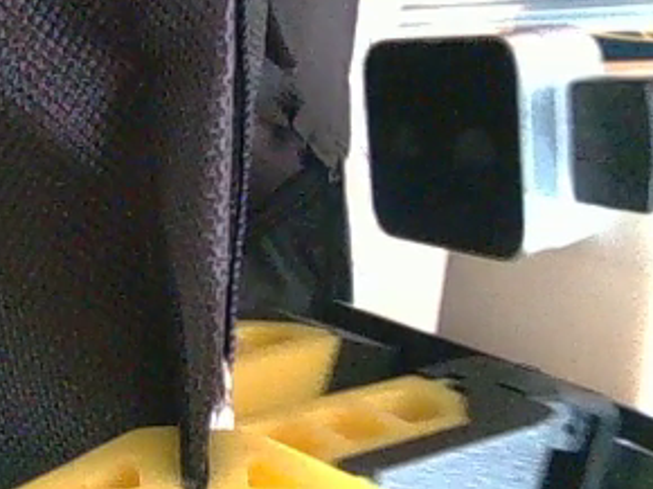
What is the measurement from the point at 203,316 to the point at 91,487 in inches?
0.82

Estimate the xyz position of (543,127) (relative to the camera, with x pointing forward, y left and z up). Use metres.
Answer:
(0.167, -0.038, 0.021)

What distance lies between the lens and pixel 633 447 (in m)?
0.159

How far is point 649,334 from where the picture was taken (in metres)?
0.182

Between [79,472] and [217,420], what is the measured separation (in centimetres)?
1.6

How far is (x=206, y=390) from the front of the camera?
3.57 inches

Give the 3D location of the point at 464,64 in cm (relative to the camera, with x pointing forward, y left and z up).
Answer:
(17.4, -2.6, 3.5)

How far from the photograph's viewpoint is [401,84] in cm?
18.6

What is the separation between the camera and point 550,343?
19.1 cm

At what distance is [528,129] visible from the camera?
16.7cm

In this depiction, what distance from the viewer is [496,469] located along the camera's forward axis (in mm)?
134

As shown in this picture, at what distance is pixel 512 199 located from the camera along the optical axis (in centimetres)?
17.1

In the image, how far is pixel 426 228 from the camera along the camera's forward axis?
0.623 ft

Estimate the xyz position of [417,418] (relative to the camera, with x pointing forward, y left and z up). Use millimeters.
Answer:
(145, -13, -26)
